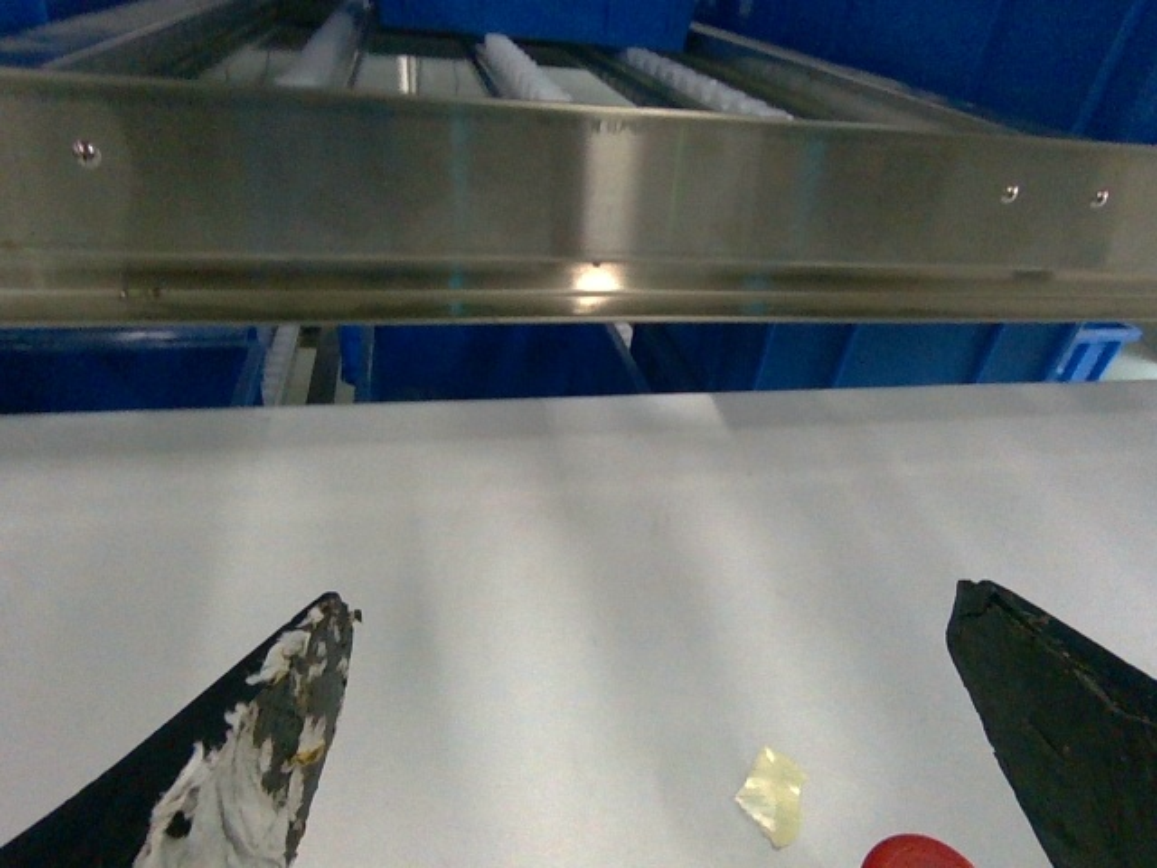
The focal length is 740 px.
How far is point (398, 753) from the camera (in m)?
0.280
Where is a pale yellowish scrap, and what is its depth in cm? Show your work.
Location: (769, 794)
Edges: (760, 827), (795, 764)
Span in pixels = sqrt((795 - 760)^2 + (827 - 764)^2) = 72 px
Real span ≈ 2.9 cm
Distance from the camera = focal length * real span / span in pixels = 740 * 2.9 / 72 = 29.8 cm
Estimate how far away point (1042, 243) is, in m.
0.387
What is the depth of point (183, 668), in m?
0.296
